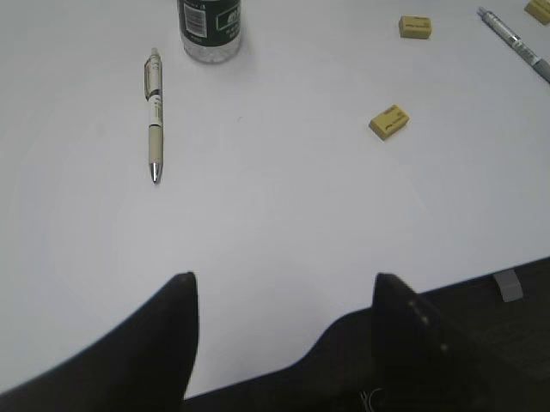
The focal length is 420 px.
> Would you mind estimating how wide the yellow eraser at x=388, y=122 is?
0.9 inches
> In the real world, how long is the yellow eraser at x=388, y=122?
1.4 inches
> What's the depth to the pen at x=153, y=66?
16.1 inches
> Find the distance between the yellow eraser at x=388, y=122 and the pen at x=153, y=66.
9.1 inches
